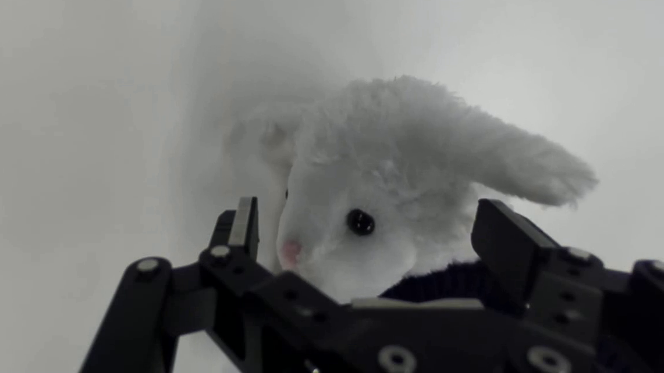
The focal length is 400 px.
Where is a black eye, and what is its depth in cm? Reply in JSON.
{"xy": [361, 222], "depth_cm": 16.8}
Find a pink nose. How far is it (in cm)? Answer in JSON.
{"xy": [290, 251], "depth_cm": 17.7}
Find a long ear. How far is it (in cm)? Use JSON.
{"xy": [529, 161], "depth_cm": 12.4}
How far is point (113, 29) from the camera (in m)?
0.233
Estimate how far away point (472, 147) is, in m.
0.141
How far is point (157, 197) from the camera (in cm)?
25.3
